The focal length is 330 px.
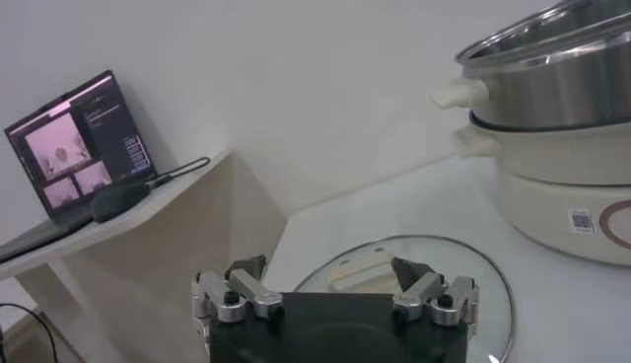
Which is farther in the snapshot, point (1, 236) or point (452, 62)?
point (1, 236)

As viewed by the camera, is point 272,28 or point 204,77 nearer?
point 272,28

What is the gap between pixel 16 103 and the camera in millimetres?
754

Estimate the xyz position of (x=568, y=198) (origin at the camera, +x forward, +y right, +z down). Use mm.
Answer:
(296, 232, 15)

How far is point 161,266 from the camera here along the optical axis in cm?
87.6

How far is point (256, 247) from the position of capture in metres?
0.821

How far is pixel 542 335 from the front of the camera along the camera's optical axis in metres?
0.279

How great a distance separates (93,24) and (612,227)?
2.964 feet

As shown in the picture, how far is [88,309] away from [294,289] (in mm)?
837

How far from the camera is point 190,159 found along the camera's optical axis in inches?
29.69

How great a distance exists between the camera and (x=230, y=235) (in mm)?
816

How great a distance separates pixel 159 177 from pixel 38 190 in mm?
362

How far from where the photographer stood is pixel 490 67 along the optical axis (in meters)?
0.296

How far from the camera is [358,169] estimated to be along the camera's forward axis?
2.342 feet

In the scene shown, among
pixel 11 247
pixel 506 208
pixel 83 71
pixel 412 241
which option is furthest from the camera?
pixel 83 71

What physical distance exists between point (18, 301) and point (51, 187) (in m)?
0.465

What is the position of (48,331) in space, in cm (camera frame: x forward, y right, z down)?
(101.5, -84.8, 46.9)

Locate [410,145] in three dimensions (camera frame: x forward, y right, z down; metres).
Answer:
(0.682, 0.196, -0.079)

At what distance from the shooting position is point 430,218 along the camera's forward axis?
508 mm

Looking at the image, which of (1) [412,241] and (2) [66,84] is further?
(2) [66,84]

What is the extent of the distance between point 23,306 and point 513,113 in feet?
4.417

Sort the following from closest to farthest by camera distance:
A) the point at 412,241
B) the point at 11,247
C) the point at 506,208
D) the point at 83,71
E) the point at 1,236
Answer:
the point at 506,208 → the point at 412,241 → the point at 11,247 → the point at 83,71 → the point at 1,236
